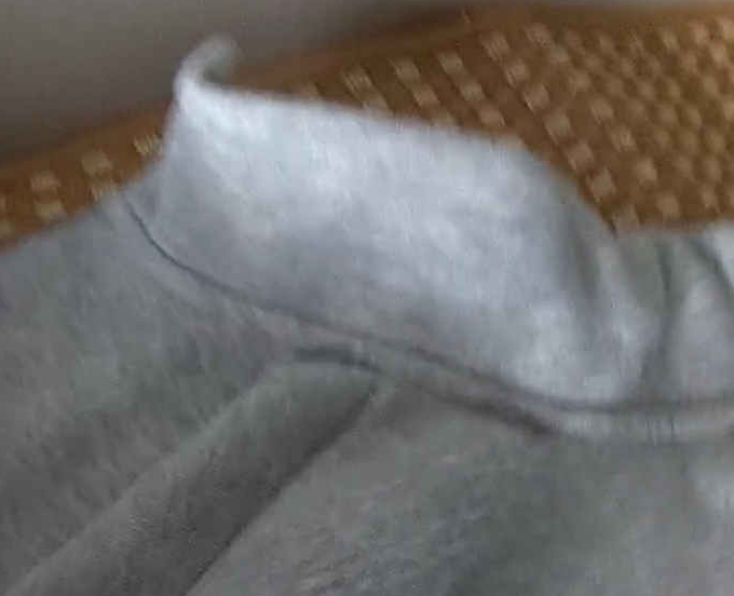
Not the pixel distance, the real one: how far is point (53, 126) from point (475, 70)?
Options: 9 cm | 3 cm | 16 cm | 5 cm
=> 16 cm
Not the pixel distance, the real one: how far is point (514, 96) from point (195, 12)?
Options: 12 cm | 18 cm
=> 12 cm
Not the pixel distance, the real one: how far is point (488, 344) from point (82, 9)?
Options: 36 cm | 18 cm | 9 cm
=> 18 cm
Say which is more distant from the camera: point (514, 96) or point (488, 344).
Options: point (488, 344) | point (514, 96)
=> point (514, 96)
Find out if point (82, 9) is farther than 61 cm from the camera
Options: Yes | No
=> No
